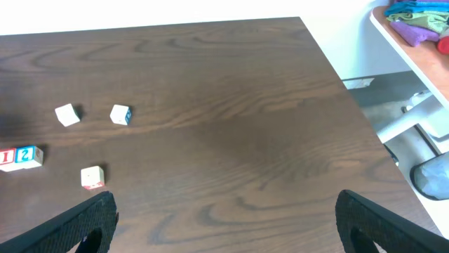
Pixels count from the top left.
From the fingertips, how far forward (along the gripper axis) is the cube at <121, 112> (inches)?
Around 15 inches to go.
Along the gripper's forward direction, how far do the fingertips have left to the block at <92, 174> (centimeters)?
That'd be 26 centimeters.
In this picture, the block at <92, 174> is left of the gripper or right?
Pretty sure it's left.
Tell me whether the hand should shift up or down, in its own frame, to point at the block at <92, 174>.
It's down in the gripper's frame.
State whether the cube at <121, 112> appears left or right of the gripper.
Left, that's it.
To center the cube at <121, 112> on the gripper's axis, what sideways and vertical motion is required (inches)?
It's 9 inches left and 4 inches down in the gripper's frame.
